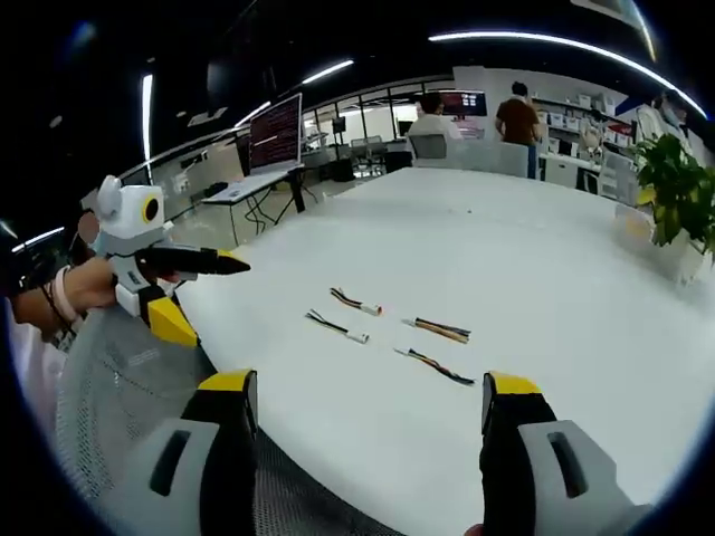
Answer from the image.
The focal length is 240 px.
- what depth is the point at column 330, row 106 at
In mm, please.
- Estimated at 5160 mm.
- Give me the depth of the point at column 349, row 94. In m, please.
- Depth: 4.790 m.
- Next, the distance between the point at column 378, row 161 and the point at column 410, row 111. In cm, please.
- I get 154.6 cm.
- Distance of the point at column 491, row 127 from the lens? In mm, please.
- Roughly 2834 mm from the viewpoint.
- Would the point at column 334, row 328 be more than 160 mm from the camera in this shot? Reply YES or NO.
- YES
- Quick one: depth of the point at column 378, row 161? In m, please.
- Somewhere near 5.014 m.
